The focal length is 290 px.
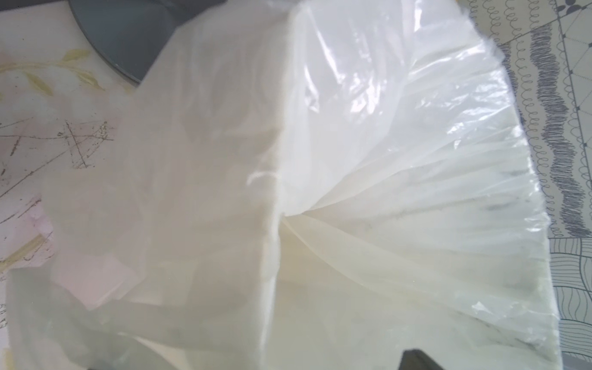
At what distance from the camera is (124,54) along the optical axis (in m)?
0.32

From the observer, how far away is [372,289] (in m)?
0.24

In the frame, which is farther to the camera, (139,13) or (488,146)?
(139,13)

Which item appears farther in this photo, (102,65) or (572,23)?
(572,23)

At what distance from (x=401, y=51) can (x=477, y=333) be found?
6.95 inches

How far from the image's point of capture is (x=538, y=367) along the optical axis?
0.18 metres

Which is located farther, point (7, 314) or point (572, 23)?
point (572, 23)

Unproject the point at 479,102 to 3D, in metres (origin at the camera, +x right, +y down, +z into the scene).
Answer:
(0.105, -0.044, 0.186)

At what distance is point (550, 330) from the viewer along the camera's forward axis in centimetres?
18.3

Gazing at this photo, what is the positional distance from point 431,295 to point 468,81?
0.445ft

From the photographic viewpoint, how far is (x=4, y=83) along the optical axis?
24.5 centimetres

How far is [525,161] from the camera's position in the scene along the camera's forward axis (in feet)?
0.65

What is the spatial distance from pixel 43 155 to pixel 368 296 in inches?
12.62

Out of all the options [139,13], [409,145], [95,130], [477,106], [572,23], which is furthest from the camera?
[572,23]

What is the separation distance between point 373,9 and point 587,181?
681 millimetres

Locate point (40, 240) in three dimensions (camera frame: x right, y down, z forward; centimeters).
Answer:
(-23.4, 4.8, 23.8)

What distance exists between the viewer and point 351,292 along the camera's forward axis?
0.25 meters

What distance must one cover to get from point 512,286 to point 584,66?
574mm

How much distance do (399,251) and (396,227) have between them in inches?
0.68

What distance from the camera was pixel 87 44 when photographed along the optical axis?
29.8 cm

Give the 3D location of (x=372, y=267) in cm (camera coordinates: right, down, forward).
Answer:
(6.2, 6.4, 24.4)

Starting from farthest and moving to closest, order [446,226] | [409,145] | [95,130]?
[95,130], [446,226], [409,145]

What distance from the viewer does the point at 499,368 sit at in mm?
178
